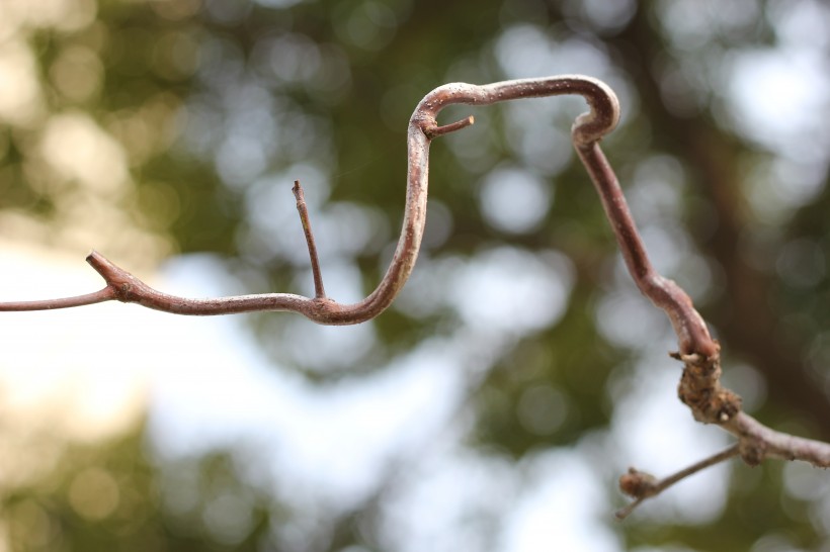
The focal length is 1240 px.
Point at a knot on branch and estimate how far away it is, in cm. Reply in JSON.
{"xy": [706, 389], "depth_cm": 21.2}
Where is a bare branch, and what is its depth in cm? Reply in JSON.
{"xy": [655, 487], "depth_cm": 23.0}
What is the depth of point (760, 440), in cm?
21.8
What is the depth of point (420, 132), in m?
0.186
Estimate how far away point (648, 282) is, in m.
0.207
